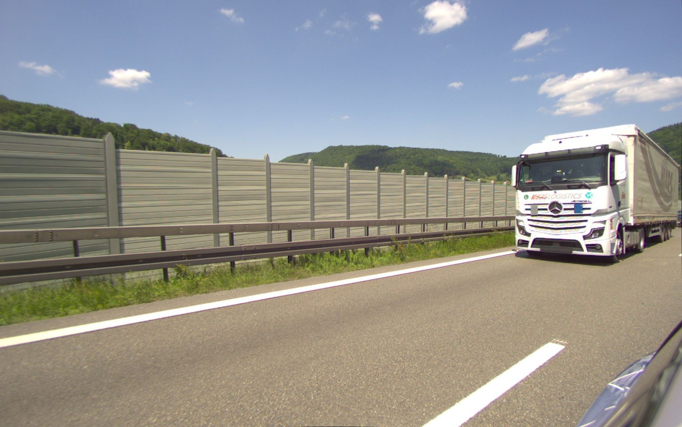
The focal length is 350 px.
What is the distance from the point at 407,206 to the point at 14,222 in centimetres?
1514

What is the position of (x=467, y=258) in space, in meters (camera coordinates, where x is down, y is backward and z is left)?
(1.40, -10.49, -3.91)

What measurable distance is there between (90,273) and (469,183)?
2102 centimetres

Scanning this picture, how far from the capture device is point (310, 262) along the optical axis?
8.20 m

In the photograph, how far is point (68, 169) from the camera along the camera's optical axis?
9.04 m

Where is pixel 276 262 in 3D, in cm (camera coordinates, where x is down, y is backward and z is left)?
(116, -807, 138)

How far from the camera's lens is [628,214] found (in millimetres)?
10447

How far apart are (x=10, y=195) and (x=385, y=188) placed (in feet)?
44.1

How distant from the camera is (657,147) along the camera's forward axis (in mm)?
13591

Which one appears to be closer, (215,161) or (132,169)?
(132,169)

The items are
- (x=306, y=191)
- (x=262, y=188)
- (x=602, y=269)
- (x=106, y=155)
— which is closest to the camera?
(x=602, y=269)

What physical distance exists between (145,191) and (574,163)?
44.6 ft

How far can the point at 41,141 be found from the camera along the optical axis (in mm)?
8570

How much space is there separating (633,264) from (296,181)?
35.3 feet

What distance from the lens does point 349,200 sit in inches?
617

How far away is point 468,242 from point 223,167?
8.84 m

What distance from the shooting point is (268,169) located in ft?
42.5

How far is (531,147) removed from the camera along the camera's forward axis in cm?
1107

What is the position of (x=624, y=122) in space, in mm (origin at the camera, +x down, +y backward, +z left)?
(-2640, -11178, -9147)

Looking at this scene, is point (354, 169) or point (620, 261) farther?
point (354, 169)

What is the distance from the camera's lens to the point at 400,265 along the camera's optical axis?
9169 mm

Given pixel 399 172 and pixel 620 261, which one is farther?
pixel 399 172

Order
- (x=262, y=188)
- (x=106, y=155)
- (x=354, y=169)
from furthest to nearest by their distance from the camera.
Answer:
(x=354, y=169) > (x=262, y=188) > (x=106, y=155)
